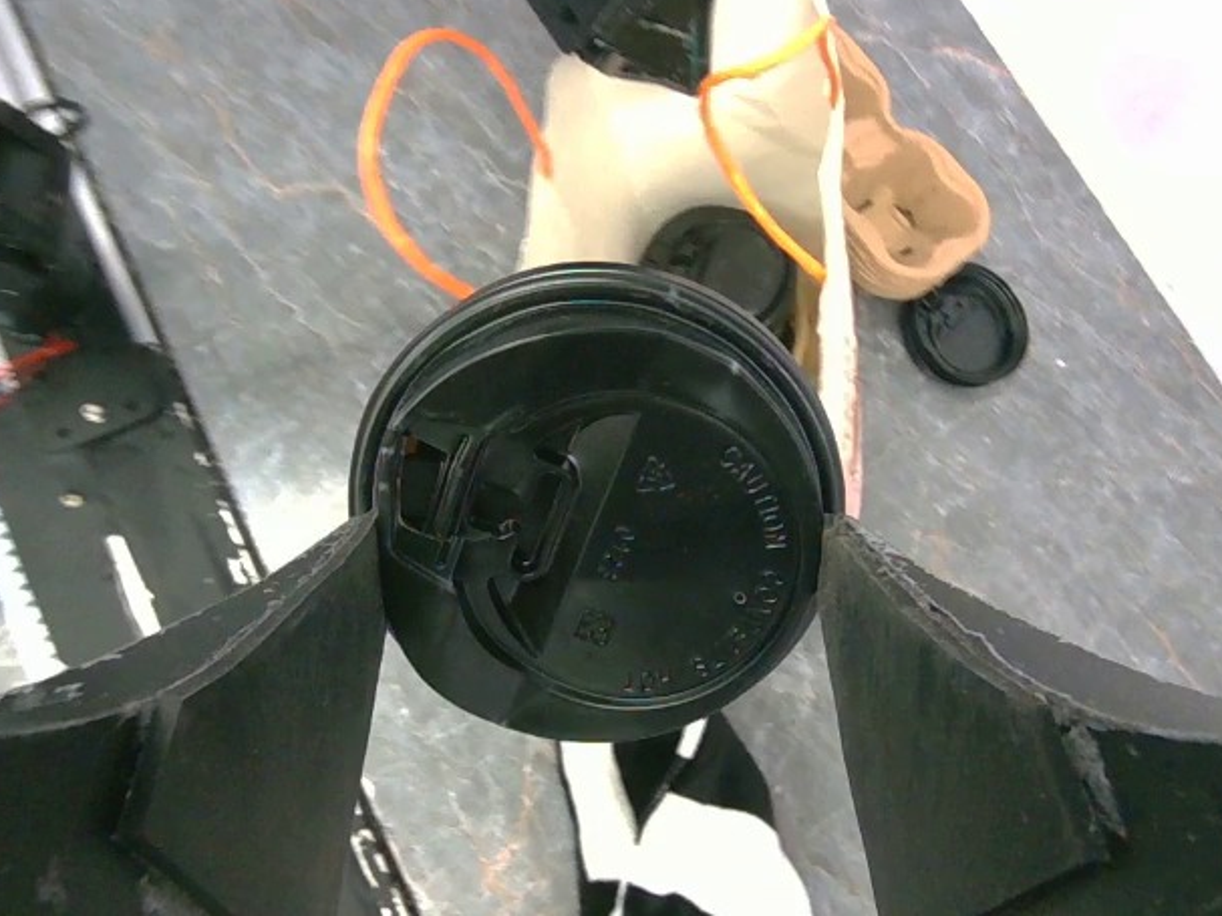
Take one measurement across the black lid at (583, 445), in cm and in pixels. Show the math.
Actual span: about 8.4 cm
Edges: (529, 272), (673, 729)
Span in the image = sqrt((673 - 529)^2 + (729 - 272)^2) = 479 px
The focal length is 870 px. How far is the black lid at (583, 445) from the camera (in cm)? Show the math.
Depth = focal length * actual span / span in the image = 870 * 8.4 / 479 = 15.3 cm
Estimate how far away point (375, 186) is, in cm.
59.0
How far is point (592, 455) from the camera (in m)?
0.14
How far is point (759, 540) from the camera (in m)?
0.15
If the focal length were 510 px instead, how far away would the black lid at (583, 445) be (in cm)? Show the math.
Depth = focal length * actual span / span in the image = 510 * 8.4 / 479 = 8.9 cm
